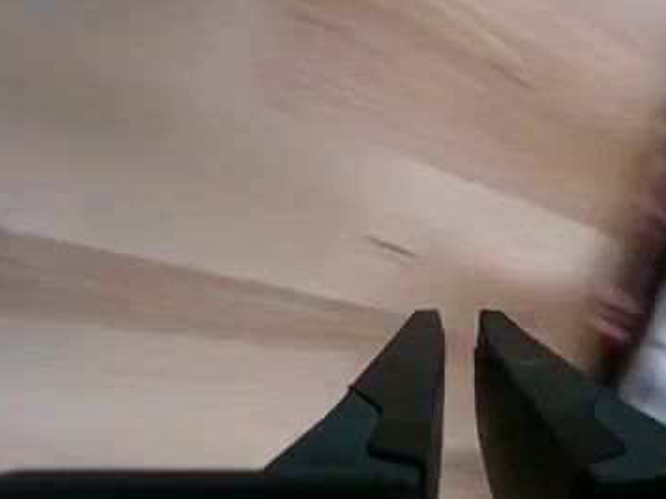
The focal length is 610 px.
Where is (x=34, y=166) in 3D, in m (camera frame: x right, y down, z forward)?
(-0.063, -0.018, 0.139)

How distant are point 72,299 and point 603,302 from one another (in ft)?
0.552

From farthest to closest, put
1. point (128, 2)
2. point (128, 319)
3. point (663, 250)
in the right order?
point (663, 250) → point (128, 319) → point (128, 2)

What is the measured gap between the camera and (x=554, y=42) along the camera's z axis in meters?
0.172

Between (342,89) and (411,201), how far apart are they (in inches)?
1.48

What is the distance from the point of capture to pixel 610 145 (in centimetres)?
19.0

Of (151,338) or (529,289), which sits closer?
(151,338)

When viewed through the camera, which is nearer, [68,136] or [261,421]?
[68,136]

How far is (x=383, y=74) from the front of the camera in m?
0.158

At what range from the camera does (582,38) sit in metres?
0.175

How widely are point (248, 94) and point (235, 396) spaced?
81 mm

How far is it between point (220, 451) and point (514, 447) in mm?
116

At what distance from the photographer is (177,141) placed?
14.7 centimetres

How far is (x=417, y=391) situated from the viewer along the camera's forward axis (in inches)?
2.89

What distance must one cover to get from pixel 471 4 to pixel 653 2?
0.220ft

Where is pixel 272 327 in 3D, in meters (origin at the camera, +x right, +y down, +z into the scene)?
(-0.016, 0.021, 0.169)

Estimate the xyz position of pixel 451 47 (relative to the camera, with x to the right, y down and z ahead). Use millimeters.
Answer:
(32, -55, 162)

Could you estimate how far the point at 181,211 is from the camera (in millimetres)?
152

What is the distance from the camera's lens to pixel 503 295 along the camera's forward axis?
0.193 m

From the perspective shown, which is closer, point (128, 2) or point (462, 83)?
point (128, 2)

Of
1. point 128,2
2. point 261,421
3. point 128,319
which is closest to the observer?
point 128,2

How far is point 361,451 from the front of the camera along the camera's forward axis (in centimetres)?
6.1

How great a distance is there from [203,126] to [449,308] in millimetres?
91
